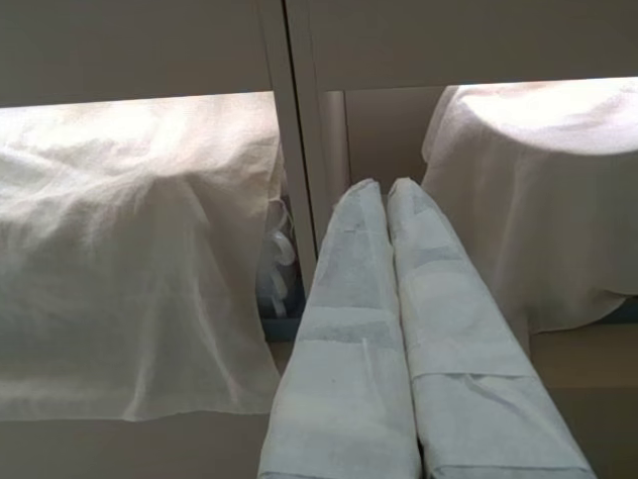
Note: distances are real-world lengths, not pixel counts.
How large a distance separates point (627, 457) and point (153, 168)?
2.266 ft

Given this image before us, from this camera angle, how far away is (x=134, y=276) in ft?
2.431

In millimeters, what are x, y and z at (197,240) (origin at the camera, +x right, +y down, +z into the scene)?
(-133, 1, 720)

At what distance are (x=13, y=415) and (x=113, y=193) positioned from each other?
0.298 metres

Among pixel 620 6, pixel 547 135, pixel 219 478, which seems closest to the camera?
pixel 620 6

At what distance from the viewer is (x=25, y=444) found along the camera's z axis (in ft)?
2.823

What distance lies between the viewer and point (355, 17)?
448mm

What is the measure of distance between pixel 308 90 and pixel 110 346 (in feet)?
1.422

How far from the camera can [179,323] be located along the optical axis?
74.9cm

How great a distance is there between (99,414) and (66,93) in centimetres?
42.3

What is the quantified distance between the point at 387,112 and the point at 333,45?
42.7 cm

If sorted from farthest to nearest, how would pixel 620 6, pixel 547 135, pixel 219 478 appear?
pixel 219 478, pixel 547 135, pixel 620 6

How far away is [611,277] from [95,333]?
1.933 feet

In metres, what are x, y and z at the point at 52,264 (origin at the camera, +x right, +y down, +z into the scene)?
(-0.299, 0.028, 0.746)

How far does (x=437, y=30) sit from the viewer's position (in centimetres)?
45.3

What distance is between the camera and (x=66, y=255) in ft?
2.433

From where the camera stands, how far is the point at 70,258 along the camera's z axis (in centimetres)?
74.2

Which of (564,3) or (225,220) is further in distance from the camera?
(225,220)

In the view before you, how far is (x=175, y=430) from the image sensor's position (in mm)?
825

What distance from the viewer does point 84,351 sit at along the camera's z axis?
2.558 feet

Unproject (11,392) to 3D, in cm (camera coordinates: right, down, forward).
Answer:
(-36.5, 18.2, 78.9)

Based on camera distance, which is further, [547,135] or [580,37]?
[547,135]

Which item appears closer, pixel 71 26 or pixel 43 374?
pixel 71 26
